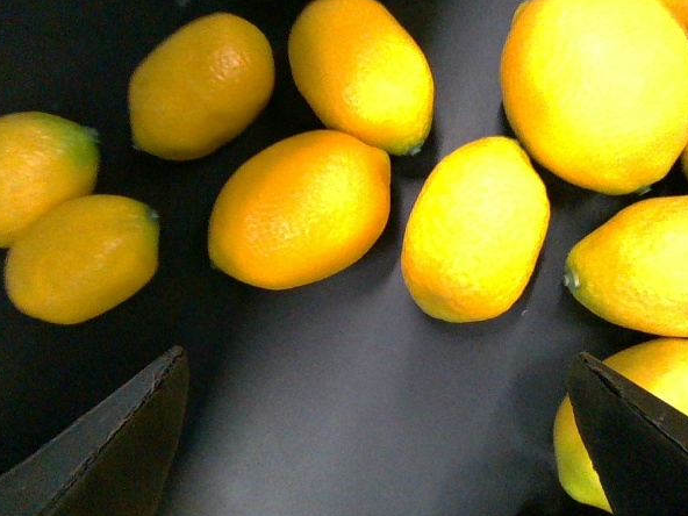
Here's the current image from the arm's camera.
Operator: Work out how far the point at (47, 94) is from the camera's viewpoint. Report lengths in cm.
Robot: 26.9 cm, roughly.
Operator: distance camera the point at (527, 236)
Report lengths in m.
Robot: Roughly 0.169 m from the viewpoint.
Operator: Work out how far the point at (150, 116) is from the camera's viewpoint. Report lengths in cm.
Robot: It's roughly 20.9 cm from the lens.
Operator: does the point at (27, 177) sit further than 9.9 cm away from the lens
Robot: Yes
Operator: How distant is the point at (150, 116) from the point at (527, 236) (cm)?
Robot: About 16.9 cm.
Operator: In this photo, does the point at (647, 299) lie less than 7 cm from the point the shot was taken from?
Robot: No
